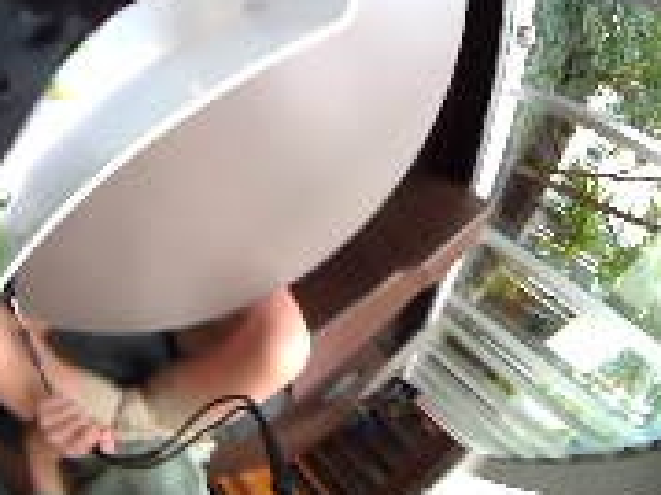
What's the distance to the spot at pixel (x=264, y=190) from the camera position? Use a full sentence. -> The spot at pixel (x=264, y=190) sits 37.9 cm from the camera.
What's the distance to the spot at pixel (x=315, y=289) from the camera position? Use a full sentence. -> The spot at pixel (x=315, y=289) sits 103.2 cm from the camera.
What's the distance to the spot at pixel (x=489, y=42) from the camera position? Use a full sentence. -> The spot at pixel (x=489, y=42) sits 86.0 cm from the camera.
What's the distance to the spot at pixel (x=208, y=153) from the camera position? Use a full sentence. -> The spot at pixel (x=208, y=153) sits 29.2 cm from the camera.
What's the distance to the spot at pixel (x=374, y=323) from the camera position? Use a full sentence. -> The spot at pixel (x=374, y=323) sits 126.0 cm from the camera.
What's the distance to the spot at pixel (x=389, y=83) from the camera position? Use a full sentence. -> The spot at pixel (x=389, y=83) sits 38.2 cm from the camera.
